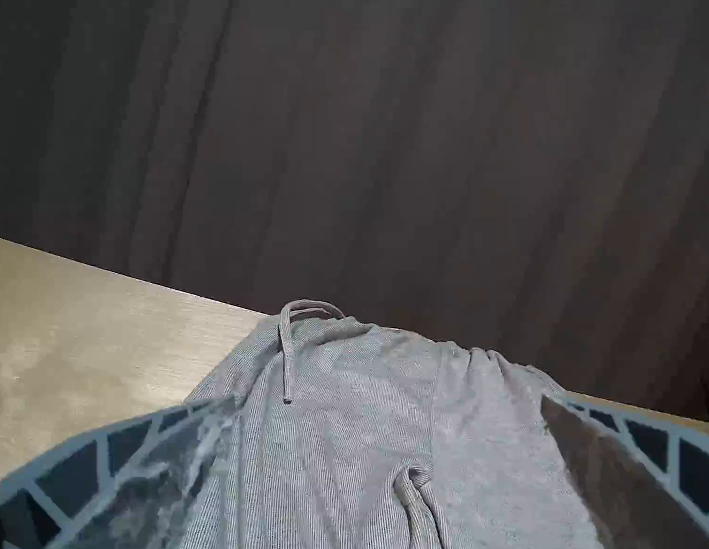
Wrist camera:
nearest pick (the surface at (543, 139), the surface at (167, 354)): surface at (167, 354)
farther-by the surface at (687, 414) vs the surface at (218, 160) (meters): 0.239
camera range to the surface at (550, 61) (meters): 0.983
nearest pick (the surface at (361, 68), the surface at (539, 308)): surface at (361, 68)
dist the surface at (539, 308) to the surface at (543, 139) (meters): 0.449
